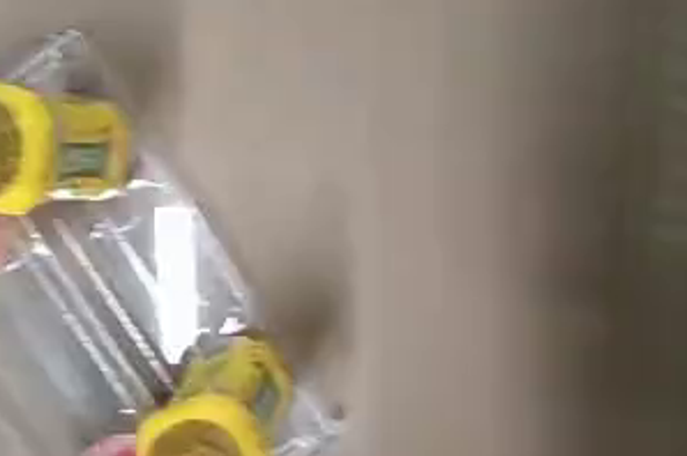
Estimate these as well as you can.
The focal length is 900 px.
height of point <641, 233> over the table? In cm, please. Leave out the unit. 0.0
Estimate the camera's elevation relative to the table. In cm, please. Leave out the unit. 59.9
